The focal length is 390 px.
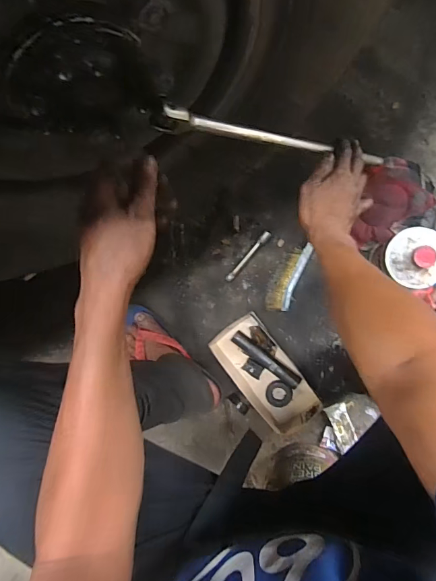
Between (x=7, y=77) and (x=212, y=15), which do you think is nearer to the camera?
(x=7, y=77)

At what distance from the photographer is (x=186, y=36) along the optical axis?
408 mm

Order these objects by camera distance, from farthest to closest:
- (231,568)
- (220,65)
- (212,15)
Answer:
(220,65) → (212,15) → (231,568)

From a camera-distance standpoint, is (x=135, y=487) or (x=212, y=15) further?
(x=212, y=15)

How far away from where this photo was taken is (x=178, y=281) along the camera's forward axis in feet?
2.603

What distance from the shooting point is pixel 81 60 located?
0.346 m

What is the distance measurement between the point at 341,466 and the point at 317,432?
283mm

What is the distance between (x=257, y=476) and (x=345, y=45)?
735 mm

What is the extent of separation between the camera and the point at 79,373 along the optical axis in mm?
334

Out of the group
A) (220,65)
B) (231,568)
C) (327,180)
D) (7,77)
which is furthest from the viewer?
(327,180)

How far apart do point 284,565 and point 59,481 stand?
0.187 metres

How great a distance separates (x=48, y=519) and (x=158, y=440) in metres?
0.479

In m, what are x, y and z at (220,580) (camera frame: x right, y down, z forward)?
(0.002, 0.236, 0.306)

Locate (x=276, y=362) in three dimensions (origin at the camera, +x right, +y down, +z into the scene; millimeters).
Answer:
(115, 141, 740)

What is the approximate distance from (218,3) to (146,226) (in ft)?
0.746

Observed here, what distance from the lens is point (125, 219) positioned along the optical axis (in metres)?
0.341

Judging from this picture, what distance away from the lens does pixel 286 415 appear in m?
0.745

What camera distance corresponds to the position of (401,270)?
0.532m

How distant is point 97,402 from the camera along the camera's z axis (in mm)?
332

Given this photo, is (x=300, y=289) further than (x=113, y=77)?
Yes

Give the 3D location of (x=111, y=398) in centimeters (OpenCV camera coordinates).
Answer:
(-9.2, 9.5, 34.0)

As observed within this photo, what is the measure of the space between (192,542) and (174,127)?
41.6 cm

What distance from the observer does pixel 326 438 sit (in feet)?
2.382
